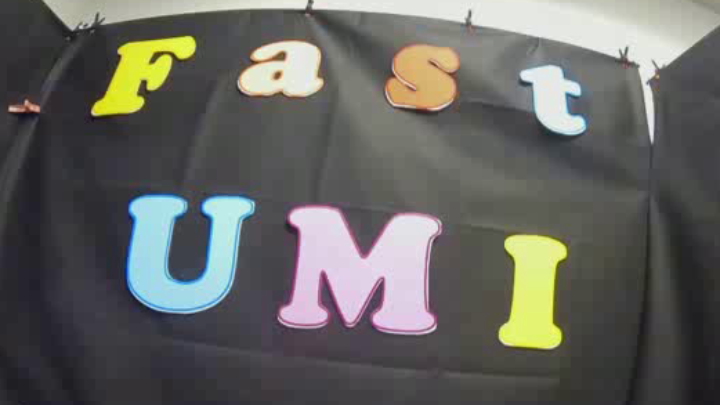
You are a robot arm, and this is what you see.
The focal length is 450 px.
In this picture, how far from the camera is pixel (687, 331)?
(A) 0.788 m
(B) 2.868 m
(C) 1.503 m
(A)
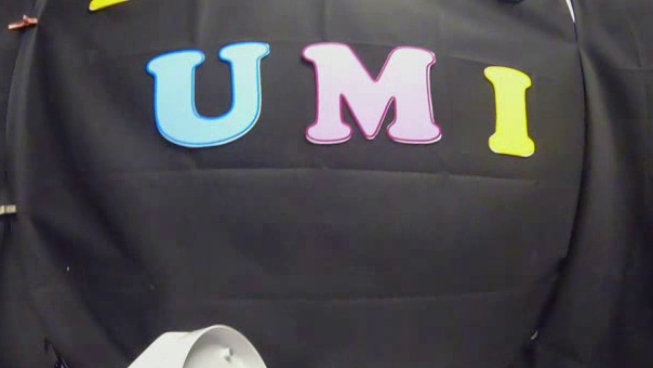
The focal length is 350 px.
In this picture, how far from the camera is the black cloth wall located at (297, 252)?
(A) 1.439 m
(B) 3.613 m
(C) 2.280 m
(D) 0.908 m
(D)
